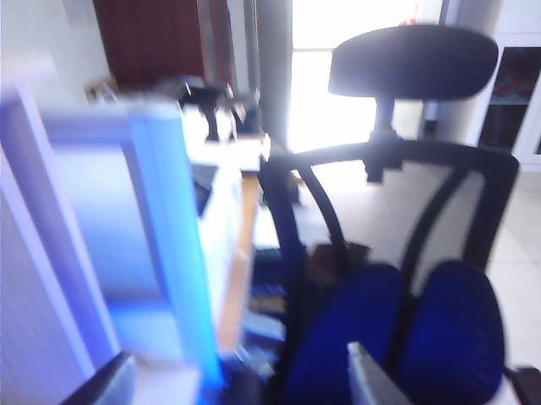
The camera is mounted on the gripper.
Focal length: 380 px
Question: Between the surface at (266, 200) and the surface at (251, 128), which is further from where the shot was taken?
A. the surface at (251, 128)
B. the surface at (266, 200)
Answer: A

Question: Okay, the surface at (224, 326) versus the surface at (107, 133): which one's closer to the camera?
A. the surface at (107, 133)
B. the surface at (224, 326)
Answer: A

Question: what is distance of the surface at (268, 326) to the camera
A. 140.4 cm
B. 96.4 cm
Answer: A

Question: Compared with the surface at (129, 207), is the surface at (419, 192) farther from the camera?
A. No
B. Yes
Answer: B

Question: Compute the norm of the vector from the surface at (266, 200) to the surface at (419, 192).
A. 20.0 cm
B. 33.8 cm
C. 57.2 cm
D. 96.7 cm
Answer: B

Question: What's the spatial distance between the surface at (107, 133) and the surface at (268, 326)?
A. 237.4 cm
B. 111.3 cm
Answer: B

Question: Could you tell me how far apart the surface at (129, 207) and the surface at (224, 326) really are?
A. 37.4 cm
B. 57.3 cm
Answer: A

